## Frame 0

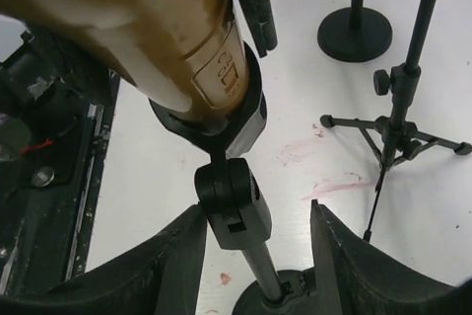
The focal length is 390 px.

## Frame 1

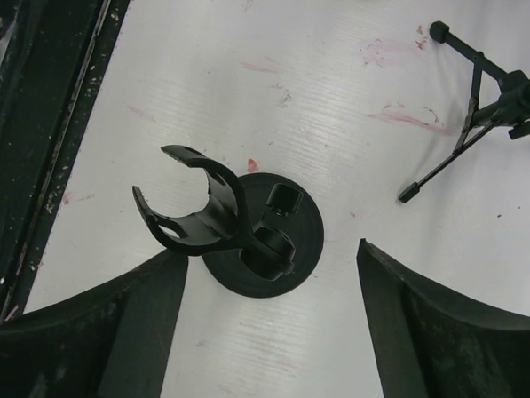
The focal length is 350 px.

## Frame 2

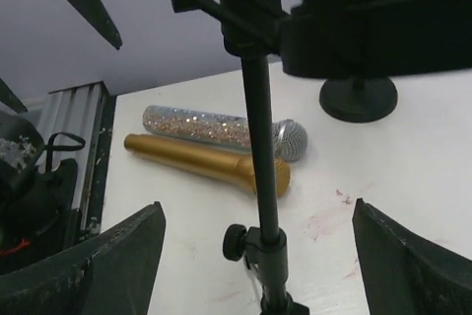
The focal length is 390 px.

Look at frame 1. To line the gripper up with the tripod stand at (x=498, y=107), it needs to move 18 centimetres right.
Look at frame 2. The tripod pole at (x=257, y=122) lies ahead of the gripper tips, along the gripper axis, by 4 centimetres.
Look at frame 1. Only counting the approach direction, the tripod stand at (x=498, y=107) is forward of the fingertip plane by 16 centimetres.
